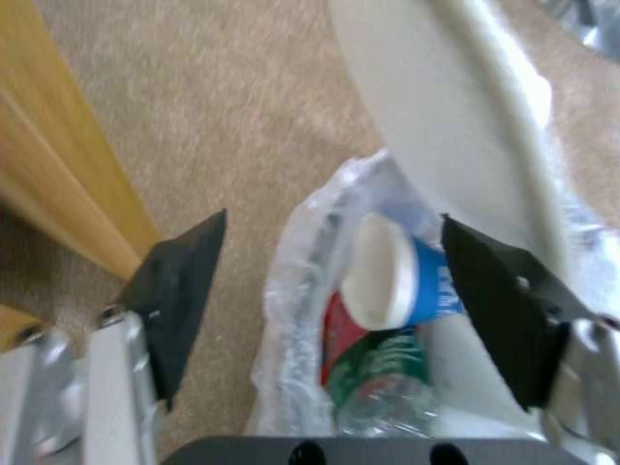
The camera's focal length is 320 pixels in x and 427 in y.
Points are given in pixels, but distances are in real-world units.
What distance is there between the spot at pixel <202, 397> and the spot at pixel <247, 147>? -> About 267 millimetres.
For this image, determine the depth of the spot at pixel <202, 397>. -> Somewhere near 369 millimetres.
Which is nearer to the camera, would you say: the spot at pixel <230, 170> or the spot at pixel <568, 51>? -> The spot at pixel <230, 170> is nearer the lens.
